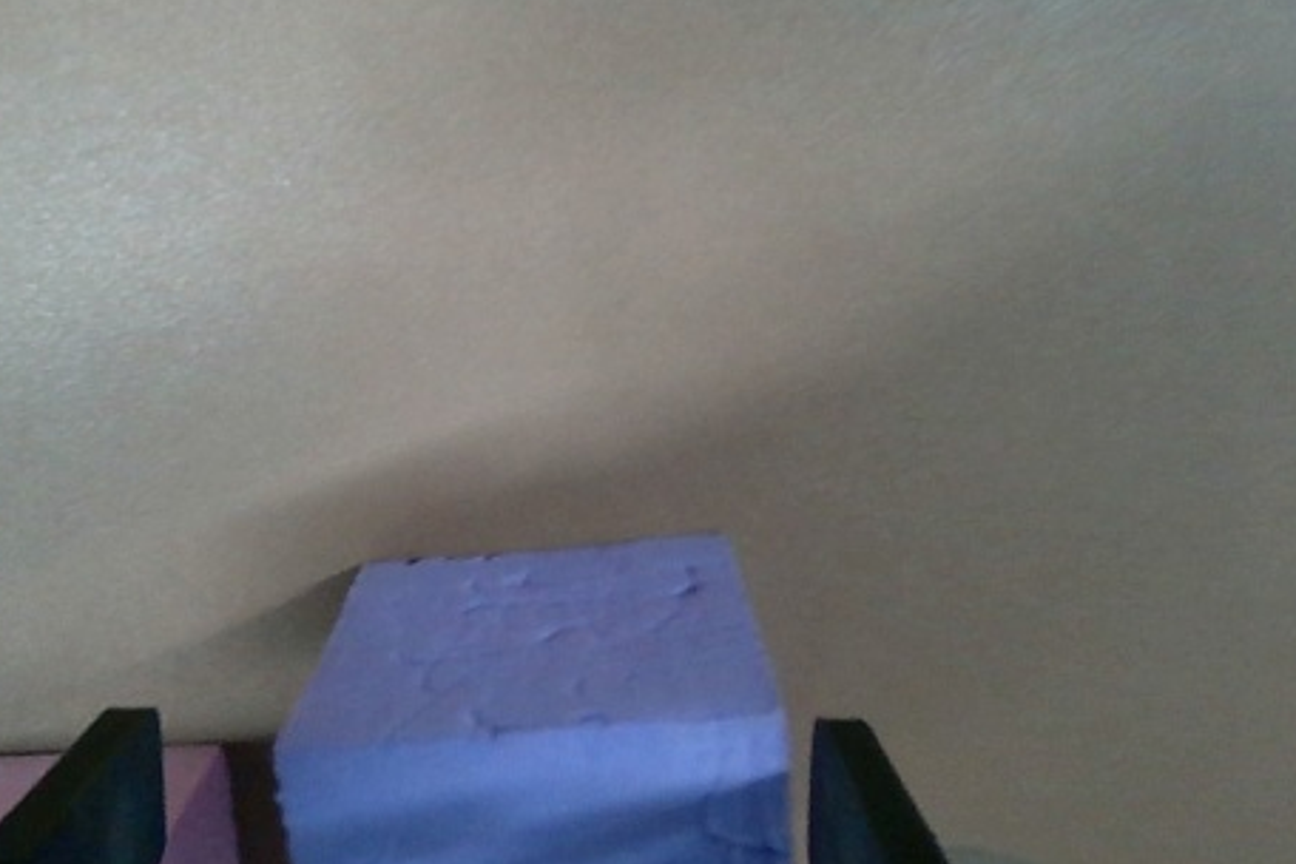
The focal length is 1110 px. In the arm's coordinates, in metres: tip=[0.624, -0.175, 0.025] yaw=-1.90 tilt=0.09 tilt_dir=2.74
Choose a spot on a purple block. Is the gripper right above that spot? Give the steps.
Purple block: pixel (544, 757)
Where the gripper would land: (488, 775)
Gap right in the image ≈ 0.009 m
Gap up in the image ≈ 0.020 m
Image right, in the arm's axes = (cos(yaw), sin(yaw)) = (cos(-1.90), sin(-1.90)) = (-0.323, -0.946)
Image up, in the arm's axes = (-sin(yaw), cos(yaw)) = (0.946, -0.323)
Move = gap right × image right + gap up × image up = 0.009 × (-0.323, -0.946) + 0.020 × (0.946, -0.323) = (0.016, -0.015) m
New position = tip + move = (0.624, -0.175) + (0.016, -0.015) = (0.640, -0.190) m
Distance to move = √(0.016² + (-0.015)²) = 0.022 m
Lined up (within 0.02 m)? 0.022 ≥ 0.02, so no
